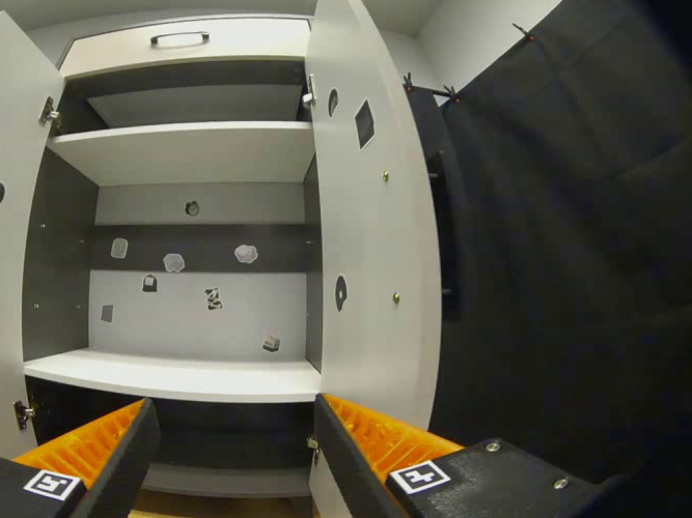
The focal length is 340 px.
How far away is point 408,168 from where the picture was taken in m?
0.219

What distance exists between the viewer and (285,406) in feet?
2.189

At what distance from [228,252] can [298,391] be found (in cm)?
40.8

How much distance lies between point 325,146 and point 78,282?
599mm

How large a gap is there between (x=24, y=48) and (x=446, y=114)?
4.457 ft

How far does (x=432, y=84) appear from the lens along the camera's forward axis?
1.817 meters

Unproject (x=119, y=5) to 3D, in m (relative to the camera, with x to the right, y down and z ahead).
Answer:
(-1.255, -1.945, 1.172)

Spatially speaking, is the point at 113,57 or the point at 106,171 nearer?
the point at 113,57

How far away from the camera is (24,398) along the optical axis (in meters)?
0.292

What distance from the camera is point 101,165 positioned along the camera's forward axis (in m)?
0.517

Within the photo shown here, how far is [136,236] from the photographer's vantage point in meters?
0.649

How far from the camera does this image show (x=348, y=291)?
1.156 ft

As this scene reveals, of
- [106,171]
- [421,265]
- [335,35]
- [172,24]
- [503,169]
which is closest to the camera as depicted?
[421,265]

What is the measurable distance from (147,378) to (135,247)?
1.253 ft

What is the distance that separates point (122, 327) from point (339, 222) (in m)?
0.586

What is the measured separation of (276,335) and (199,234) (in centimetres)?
31.7

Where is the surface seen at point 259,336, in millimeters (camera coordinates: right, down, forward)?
(-185, 199, 709)

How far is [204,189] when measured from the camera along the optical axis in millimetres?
715

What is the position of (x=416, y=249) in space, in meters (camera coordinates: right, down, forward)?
(0.046, -0.007, 0.213)

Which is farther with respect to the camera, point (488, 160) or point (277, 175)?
point (488, 160)

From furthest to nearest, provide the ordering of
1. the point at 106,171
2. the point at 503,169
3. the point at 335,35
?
1. the point at 503,169
2. the point at 106,171
3. the point at 335,35

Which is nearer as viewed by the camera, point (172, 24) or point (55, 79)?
point (55, 79)

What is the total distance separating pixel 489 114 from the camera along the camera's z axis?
101.3 centimetres
